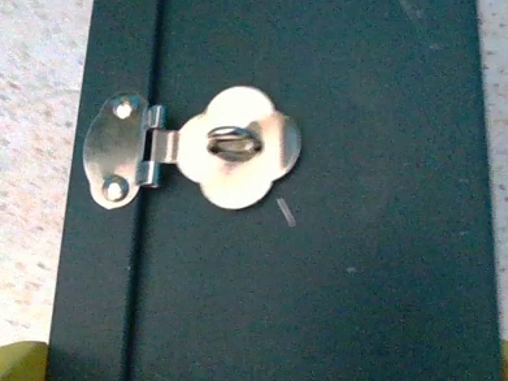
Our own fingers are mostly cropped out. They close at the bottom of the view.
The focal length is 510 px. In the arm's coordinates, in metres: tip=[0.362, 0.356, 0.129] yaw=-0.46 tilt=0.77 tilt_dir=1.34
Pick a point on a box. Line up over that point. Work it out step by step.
Box: pixel (289, 290)
Spot straight below the gripper: (258, 367)
Gap right in the picture: about 0.008 m
Gap up in the picture: about 0.013 m
Picture right, in the arm's axes = (cos(yaw), sin(yaw)) = (cos(-0.46), sin(-0.46)) = (0.896, -0.444)
Picture up, in the arm's axes = (-sin(yaw), cos(yaw)) = (0.444, 0.896)
Move = gap right * picture right + gap up * picture up = 0.008 * (0.896, -0.444) + 0.013 * (0.444, 0.896) = (0.013, 0.008) m
Target = tip + move = (0.362, 0.356) + (0.013, 0.008) = (0.375, 0.364) m
Distance to move = sqrt(0.013^2 + 0.008^2) = 0.015 m
Lined up already (within 0.02 m)? 0.015 < 0.02, so yes
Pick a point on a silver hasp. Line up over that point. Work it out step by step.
Silver hasp: pixel (225, 148)
Spot straight below the gripper: (258, 367)
Gap right in the picture: about -0.002 m
Gap up in the picture: about 0.037 m
Picture right, in the arm's axes = (cos(yaw), sin(yaw)) = (cos(-0.46), sin(-0.46)) = (0.896, -0.444)
Picture up, in the arm's axes = (-sin(yaw), cos(yaw)) = (0.444, 0.896)
Move = gap right * picture right + gap up * picture up = -0.002 * (0.896, -0.444) + 0.037 * (0.444, 0.896) = (0.015, 0.034) m
Target = tip + move = (0.362, 0.356) + (0.015, 0.034) = (0.377, 0.390) m
Distance to move = sqrt(0.015^2 + 0.034^2) = 0.037 m
Lined up already (within 0.02 m)? 0.037 >= 0.02, so no
